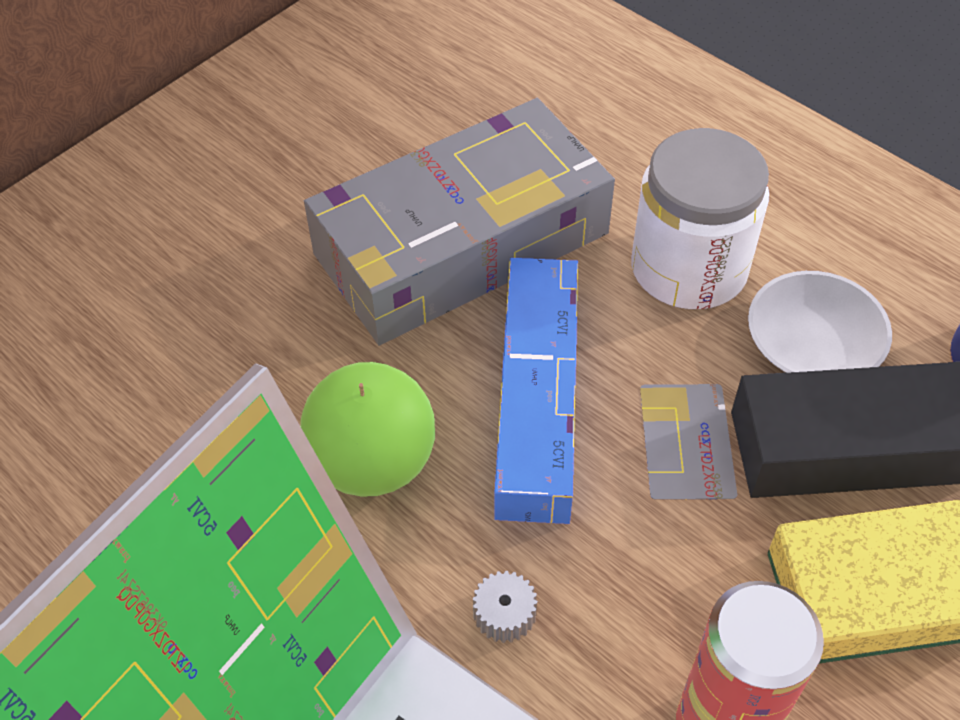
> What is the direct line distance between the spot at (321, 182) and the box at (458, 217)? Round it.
15 cm
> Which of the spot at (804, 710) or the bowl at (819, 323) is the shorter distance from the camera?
The spot at (804, 710)
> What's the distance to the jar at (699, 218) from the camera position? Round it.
76 cm
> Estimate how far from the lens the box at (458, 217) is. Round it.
81 cm
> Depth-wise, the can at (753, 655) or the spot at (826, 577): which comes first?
The can at (753, 655)
